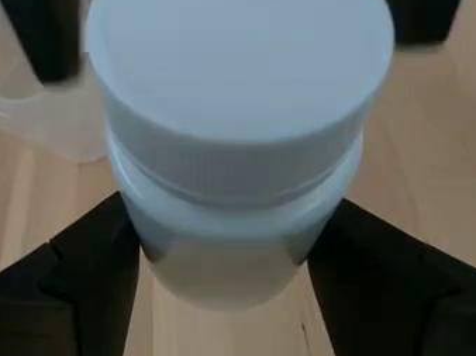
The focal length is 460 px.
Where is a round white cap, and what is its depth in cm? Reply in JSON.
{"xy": [240, 33], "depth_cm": 5.8}
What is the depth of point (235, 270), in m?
0.08
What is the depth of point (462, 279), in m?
0.06
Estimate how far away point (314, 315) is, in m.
0.21
